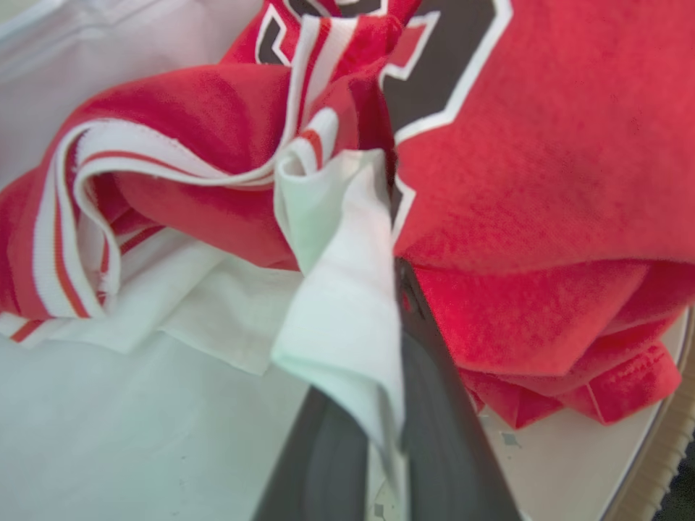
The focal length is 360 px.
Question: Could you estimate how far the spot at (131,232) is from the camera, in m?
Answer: 0.132m

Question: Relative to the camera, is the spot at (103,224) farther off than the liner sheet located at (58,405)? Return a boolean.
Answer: False

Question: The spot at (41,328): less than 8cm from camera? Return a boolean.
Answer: False

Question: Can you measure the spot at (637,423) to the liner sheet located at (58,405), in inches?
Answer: 8.4in

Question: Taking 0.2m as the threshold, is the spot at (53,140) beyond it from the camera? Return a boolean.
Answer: False

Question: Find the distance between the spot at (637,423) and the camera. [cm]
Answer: 11.9cm

